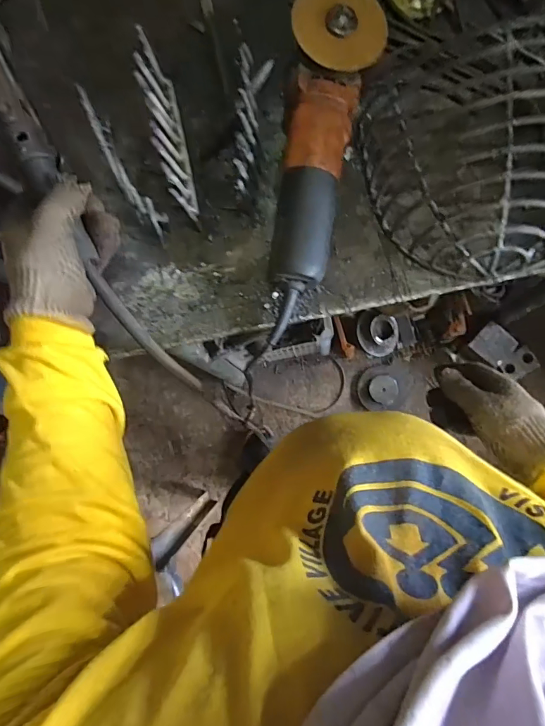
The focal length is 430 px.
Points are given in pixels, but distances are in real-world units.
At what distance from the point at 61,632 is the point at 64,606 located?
0.58 inches

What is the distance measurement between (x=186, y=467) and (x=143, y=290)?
3.223 ft

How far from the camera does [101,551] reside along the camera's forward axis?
310 millimetres

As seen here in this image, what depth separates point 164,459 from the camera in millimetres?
1361

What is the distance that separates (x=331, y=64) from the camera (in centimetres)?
40.2

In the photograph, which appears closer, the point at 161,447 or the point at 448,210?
the point at 448,210

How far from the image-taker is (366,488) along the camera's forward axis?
288 mm

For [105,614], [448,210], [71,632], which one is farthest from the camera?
[448,210]

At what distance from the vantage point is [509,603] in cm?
15.7

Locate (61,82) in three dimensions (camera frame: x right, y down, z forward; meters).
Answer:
(-0.259, -0.344, 0.522)

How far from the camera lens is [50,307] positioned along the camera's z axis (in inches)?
13.91

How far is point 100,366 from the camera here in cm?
38.4

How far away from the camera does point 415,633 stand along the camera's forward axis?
158mm

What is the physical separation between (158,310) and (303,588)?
0.341 metres

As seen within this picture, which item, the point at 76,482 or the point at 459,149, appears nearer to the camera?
the point at 76,482

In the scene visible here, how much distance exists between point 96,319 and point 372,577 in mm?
388

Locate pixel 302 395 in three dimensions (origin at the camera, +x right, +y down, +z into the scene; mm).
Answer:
(94, 101, 1343)

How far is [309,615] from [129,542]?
0.621 feet

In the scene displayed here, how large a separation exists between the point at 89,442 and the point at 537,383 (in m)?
1.297

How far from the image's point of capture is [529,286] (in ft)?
3.834

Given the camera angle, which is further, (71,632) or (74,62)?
(74,62)

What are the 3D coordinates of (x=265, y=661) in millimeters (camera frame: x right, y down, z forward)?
(-3, 117, 167)

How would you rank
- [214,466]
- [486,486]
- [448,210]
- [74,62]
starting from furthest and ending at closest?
[214,466] → [74,62] → [448,210] → [486,486]
